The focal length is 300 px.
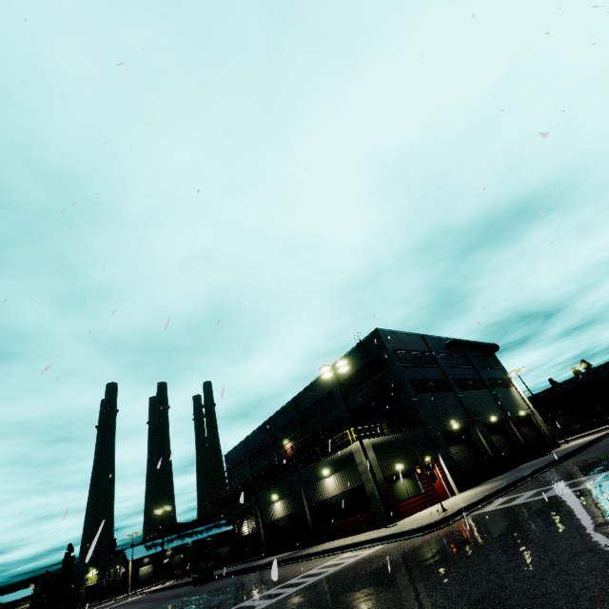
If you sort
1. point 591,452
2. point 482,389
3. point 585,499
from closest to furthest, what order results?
point 585,499, point 591,452, point 482,389

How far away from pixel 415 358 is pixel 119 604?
5146cm

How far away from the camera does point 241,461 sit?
50.3 meters

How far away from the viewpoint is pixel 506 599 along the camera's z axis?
486 cm

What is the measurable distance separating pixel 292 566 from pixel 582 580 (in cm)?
1785

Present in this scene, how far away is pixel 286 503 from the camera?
86.2 feet

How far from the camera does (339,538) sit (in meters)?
21.1

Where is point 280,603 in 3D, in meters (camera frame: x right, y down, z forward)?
(-0.78, 9.67, 9.84)

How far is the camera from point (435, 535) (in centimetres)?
1205

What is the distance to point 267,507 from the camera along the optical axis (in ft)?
93.5

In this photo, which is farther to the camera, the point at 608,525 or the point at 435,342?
the point at 435,342

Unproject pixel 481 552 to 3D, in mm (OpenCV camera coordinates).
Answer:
(4499, 6319, 7762)

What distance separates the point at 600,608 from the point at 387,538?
42.2 feet

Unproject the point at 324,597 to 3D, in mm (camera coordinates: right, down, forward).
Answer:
(588, 8408, 8750)

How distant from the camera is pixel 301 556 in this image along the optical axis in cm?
1898

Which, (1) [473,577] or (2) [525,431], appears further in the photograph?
(2) [525,431]

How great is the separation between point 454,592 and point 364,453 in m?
14.0

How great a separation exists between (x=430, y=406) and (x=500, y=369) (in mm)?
21286

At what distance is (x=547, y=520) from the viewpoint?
8.46 m

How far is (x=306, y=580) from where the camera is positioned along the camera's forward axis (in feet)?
39.5

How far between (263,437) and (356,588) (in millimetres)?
39825

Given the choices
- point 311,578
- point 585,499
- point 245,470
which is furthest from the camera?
point 245,470

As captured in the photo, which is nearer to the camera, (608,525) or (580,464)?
(608,525)
